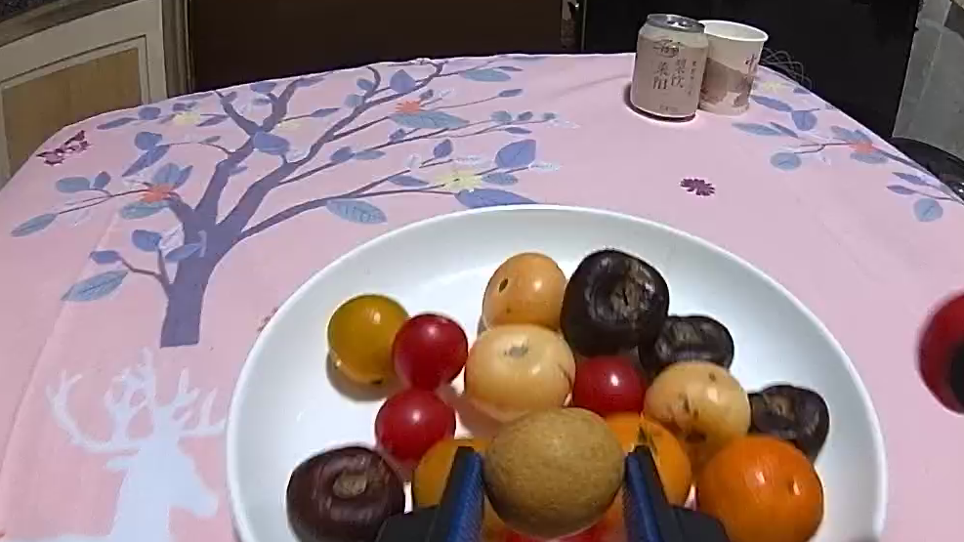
the depth move for the tan round fruit @ [557, 466] to reach the paper cup, relative to the camera, is farther
To sit at the horizontal centre of the frame, the paper cup should move left.
Left/right direction to push the tan round fruit @ [557, 466] to the paper cup: right.
The vertical direction in the picture that takes the paper cup to the tan round fruit @ [557, 466] is down.
